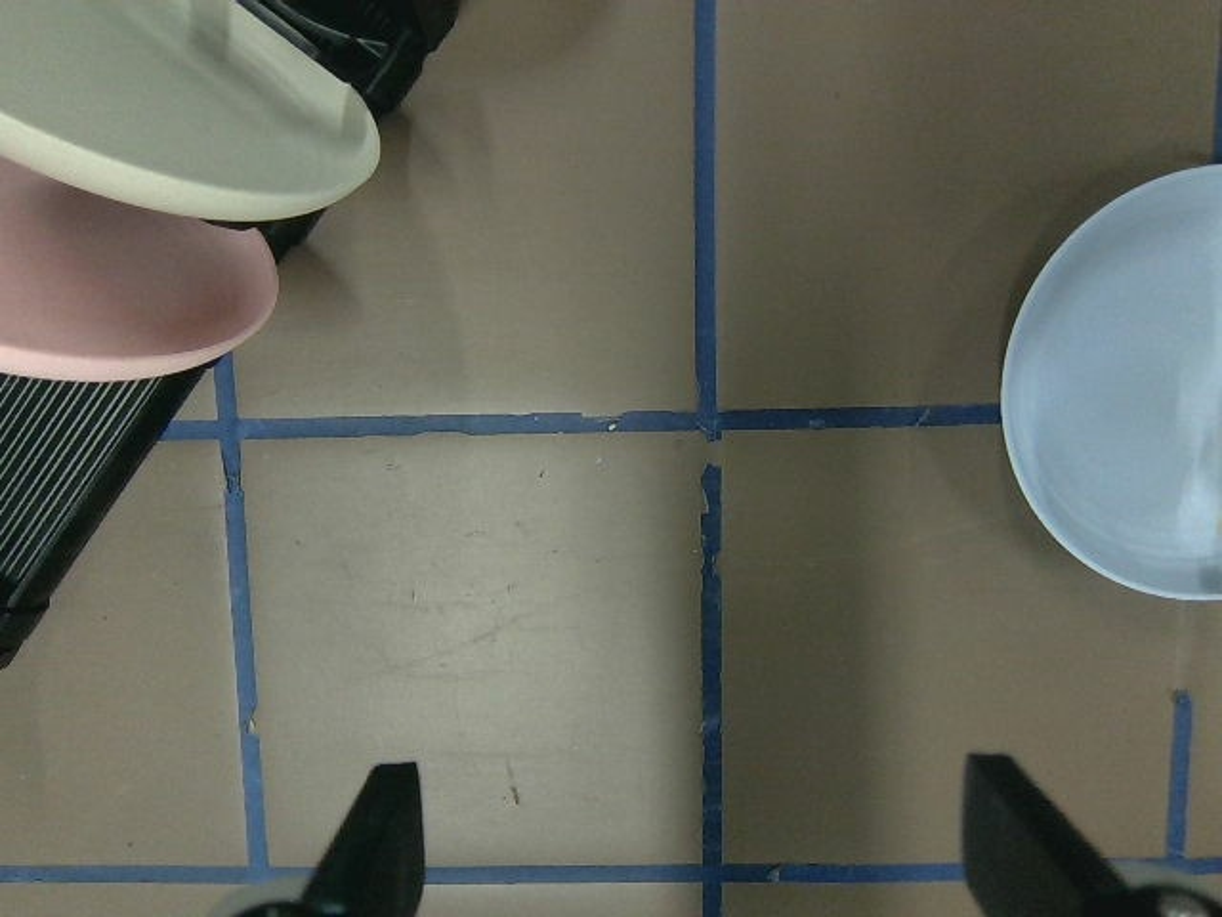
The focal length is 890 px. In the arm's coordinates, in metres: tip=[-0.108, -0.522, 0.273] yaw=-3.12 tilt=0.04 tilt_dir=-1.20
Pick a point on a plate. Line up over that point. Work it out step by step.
Plate: pixel (1114, 354)
Spot straight below the gripper: (652, 530)
Offset right in the image ≈ 0.226 m
Offset up in the image ≈ 0.082 m
Image right, in the arm's axes = (cos(yaw), sin(yaw)) = (cos(-3.12), sin(-3.12)) = (-1.000, -0.022)
Image up, in the arm's axes = (-sin(yaw), cos(yaw)) = (0.022, -1.000)
Move = offset right × image right + offset up × image up = 0.226 × (-1.000, -0.022) + 0.082 × (0.022, -1.000) = (-0.224, -0.087) m
New position = tip + move = (-0.108, -0.522) + (-0.224, -0.087) = (-0.332, -0.609) m
Distance to move = √((-0.224)² + (-0.087)²) = 0.240 m
Lined up before moving (within 0.02 m)? 0.240 ≥ 0.02, so no
